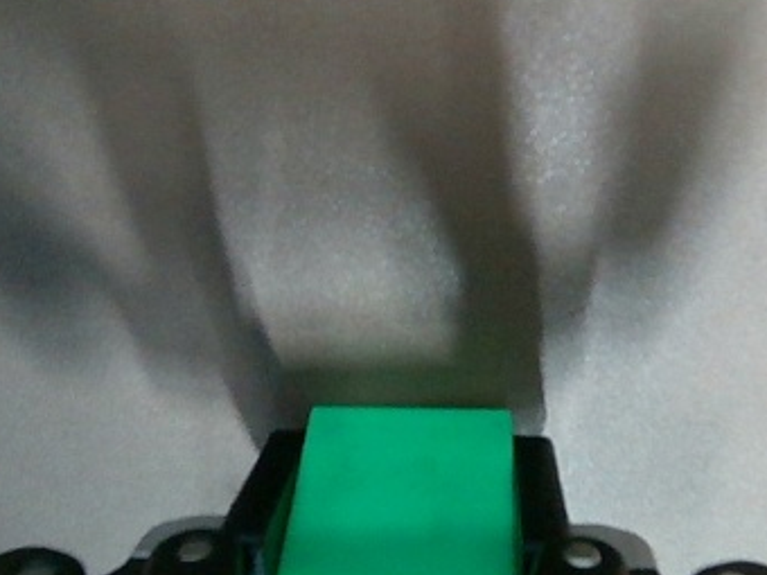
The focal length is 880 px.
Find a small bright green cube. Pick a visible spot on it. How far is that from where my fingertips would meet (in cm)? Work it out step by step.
Where the fingertips would meet: at (410, 522), depth ≈ 16.4 cm
Small bright green cube: at (400, 549), depth ≈ 12.7 cm
Forward = object depth - fingertip depth = 12.7 - 16.4 = -3.7 cm
Right of the fingertips ≈ 0.1 cm
Down from the fingertips ≈ -1.0 cm
Distance = sqrt(forward^2 + right^2 + down^2) = sqrt((-3.7)^2 + 0.1^2 + (-1.0)^2) = 3.8 cm
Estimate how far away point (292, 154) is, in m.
0.127
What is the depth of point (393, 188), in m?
0.131
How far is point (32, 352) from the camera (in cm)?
14.7
